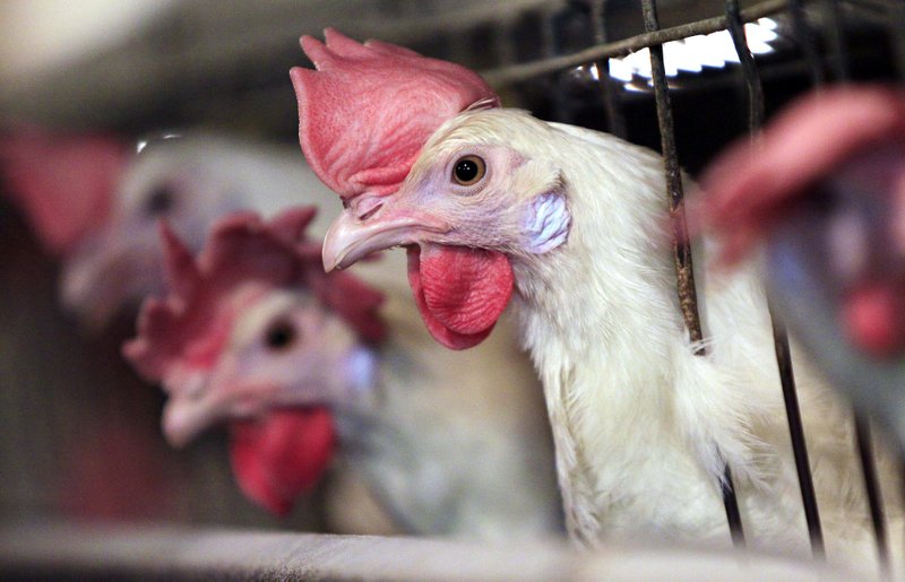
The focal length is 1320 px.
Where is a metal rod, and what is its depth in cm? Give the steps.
Location: (798, 435)
Edges: (768, 302), (820, 557)
Apparent size = sqrt((820 - 768)^2 + (557 - 302)^2) = 260 px
True size: about 7.5 cm
Depth = focal length * true size / apparent size = 1320 * 7.5 / 260 = 38.1 cm
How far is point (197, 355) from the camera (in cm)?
56.5
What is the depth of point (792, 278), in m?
0.305
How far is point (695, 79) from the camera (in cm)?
44.3
